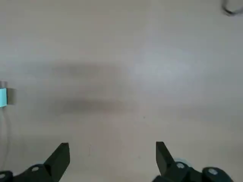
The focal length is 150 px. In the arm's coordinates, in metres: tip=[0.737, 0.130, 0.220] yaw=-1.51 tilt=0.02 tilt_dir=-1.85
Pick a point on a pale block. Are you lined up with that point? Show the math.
Pale block: pixel (3, 97)
Going straight down, the gripper lands at: (117, 103)
Error right in the picture ≈ -0.265 m
Error up in the picture ≈ 0.020 m
Picture right, in the arm's axes = (cos(yaw), sin(yaw)) = (cos(-1.51), sin(-1.51)) = (0.061, -0.998)
Picture up, in the arm's axes = (-sin(yaw), cos(yaw)) = (0.998, 0.061)
Move = error right · picture right + error up · picture up = -0.265 · (0.061, -0.998) + 0.020 · (0.998, 0.061) = (0.004, 0.266) m
Target = tip + move = (0.737, 0.130) + (0.004, 0.266) = (0.741, 0.396) m
Distance to move = √(0.004² + 0.266²) = 0.266 m
Lined up (within 0.02 m)? 0.266 ≥ 0.02, so no
